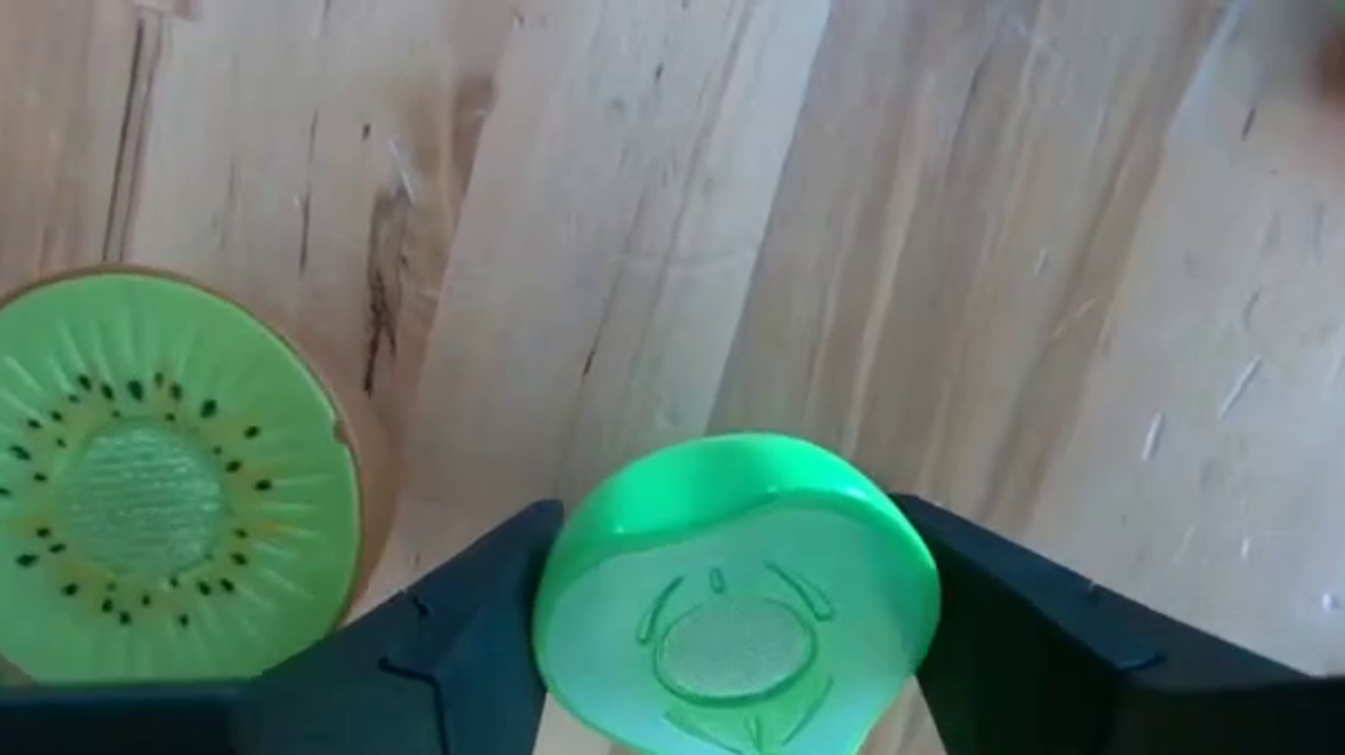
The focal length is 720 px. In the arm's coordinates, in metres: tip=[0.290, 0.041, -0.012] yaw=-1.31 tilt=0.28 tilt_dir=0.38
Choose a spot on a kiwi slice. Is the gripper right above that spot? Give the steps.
Kiwi slice: pixel (152, 407)
Spot straight below the gripper: (736, 520)
Offset right in the picture ≈ -0.064 m
Offset up in the picture ≈ 0.019 m
Picture right, in the arm's axes = (cos(yaw), sin(yaw)) = (cos(-1.31), sin(-1.31)) = (0.258, -0.966)
Picture up, in the arm's axes = (-sin(yaw), cos(yaw)) = (0.966, 0.258)
Move = offset right × picture right + offset up × picture up = -0.064 × (0.258, -0.966) + 0.019 × (0.966, 0.258) = (0.002, 0.067) m
Goal = tip + move = (0.290, 0.041) + (0.002, 0.067) = (0.292, 0.108) m
Length of the move = √(0.002² + 0.067²) = 0.067 m
Lined up (within 0.02 m)? 0.067 ≥ 0.02, so no
